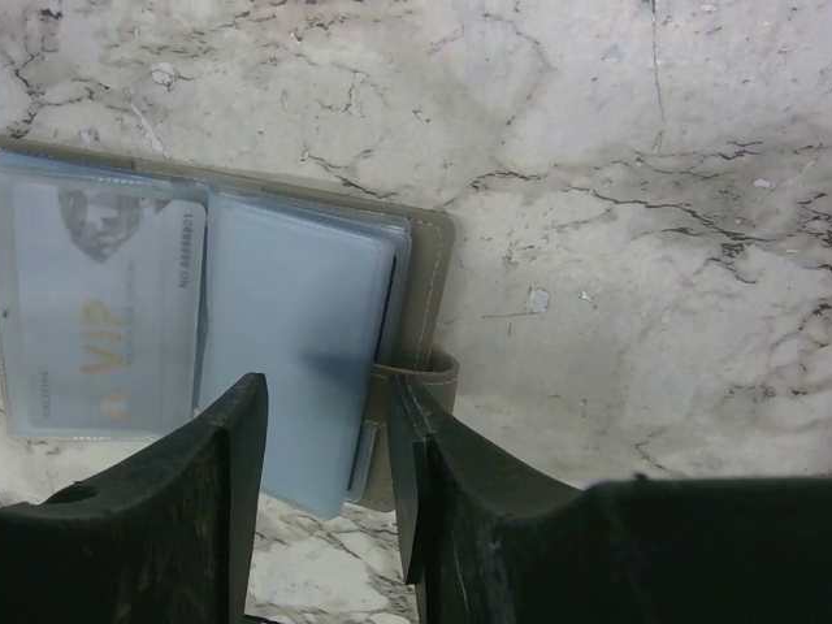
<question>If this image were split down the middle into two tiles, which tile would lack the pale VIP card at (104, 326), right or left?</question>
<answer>right</answer>
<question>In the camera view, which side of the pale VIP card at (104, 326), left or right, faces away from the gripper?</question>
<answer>left</answer>
